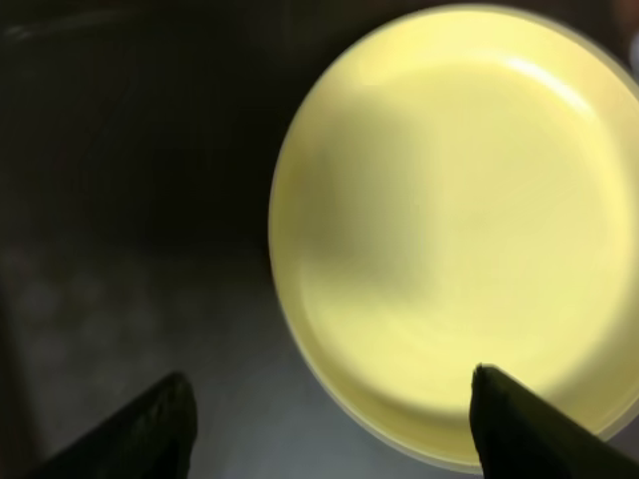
To line the gripper up with the yellow plate @ (483, 224), it needs to move 7.5 centimeters right.
For the fingertips to be even with the yellow plate @ (483, 224), the arm must advance 11.4 centimeters.
